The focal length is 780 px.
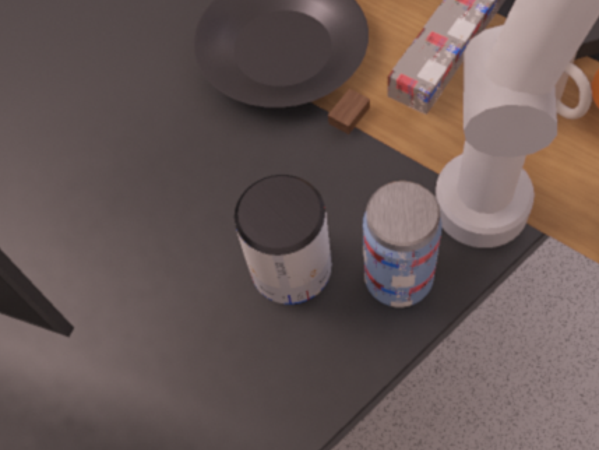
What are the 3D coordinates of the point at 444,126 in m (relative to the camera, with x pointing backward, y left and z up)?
(-0.788, -0.148, 0.100)

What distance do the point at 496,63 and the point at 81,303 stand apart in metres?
0.428

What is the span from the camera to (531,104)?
538 mm

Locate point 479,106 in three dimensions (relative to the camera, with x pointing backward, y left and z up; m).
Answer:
(-0.553, -0.129, 0.084)

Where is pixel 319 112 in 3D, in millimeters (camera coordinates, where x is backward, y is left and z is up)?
(-809, -21, 117)

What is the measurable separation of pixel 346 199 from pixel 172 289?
0.185 metres

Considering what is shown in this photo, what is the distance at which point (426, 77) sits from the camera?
775mm

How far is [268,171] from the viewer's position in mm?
781

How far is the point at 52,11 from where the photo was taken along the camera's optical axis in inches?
35.62

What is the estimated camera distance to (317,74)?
825 millimetres

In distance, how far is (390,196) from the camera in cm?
61.3

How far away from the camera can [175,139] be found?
2.651ft

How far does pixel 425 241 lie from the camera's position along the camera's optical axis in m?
0.597

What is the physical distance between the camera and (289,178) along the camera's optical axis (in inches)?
25.42
